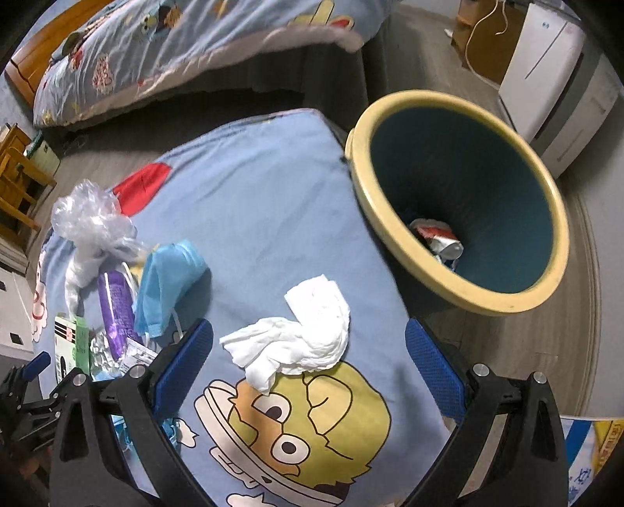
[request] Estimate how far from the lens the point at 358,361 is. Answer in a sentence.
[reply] Its depth is about 15.1 cm.
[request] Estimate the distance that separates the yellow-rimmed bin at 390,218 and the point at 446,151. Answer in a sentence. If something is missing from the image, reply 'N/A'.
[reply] I get 22.0 cm.
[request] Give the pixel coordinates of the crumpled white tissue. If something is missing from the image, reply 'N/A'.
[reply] 300,339
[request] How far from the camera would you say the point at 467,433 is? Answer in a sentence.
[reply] It's about 3.9 cm away.
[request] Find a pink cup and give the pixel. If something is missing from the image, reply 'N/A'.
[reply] N/A
